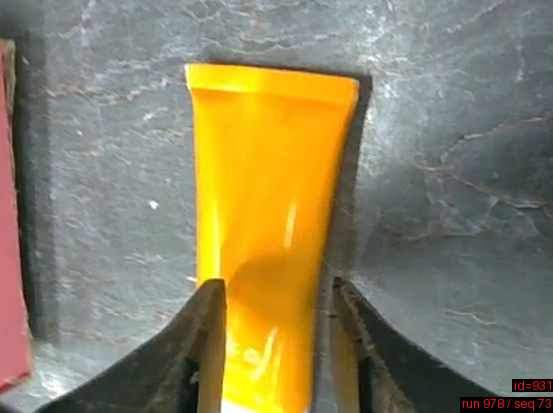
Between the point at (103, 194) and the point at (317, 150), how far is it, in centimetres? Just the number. 8
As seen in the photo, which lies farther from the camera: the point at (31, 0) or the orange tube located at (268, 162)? point at (31, 0)
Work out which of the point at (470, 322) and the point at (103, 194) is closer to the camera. point at (470, 322)
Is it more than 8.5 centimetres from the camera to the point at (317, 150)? Yes
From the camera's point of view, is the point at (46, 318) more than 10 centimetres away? Yes
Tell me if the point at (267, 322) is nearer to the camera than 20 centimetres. Yes
